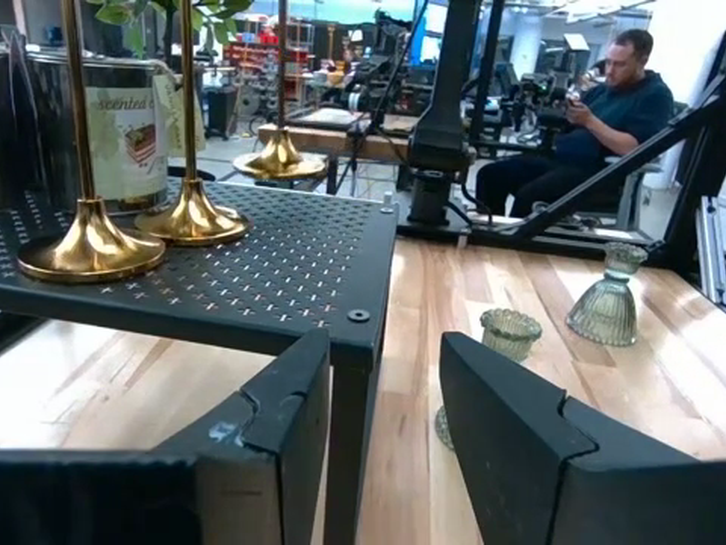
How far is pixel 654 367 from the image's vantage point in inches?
21.38

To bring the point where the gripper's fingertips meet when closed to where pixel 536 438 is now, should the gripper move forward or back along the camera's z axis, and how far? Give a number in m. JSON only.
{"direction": "back", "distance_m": 0.044}

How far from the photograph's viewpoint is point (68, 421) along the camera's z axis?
14.46 inches

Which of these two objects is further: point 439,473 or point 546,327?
point 546,327

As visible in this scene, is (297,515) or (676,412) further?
(676,412)

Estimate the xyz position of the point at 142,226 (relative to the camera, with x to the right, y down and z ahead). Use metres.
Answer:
(-0.138, -0.029, 0.301)

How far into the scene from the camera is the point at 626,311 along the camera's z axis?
57.3cm

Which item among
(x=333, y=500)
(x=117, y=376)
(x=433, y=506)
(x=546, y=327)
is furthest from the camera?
(x=546, y=327)

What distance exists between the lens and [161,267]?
261mm

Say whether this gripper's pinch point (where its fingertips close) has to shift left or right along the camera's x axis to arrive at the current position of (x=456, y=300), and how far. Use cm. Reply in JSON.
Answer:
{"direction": "right", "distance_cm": 11.4}

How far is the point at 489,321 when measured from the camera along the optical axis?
0.368 meters

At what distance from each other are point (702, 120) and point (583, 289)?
31.8 cm

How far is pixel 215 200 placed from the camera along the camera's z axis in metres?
0.389

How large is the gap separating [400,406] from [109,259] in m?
0.276

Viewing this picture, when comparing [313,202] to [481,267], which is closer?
[313,202]

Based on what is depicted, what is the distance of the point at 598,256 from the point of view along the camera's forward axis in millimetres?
824

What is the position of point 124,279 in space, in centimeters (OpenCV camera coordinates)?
(-12.1, 0.3, 24.3)

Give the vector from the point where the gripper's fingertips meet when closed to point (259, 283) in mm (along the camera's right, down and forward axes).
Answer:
(-60, -14, 144)

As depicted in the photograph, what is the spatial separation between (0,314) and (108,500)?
534mm

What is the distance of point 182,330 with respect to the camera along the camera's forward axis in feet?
0.711

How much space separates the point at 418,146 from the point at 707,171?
454 mm

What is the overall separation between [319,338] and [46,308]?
18.7 centimetres

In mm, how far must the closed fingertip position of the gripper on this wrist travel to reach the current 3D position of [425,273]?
610

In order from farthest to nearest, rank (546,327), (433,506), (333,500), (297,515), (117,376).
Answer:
(546,327) > (117,376) > (433,506) > (333,500) > (297,515)

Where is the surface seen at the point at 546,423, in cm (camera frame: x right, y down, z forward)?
(2.5, 2.0, 6.7)

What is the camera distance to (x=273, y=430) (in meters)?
0.063

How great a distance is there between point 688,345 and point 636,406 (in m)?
0.181
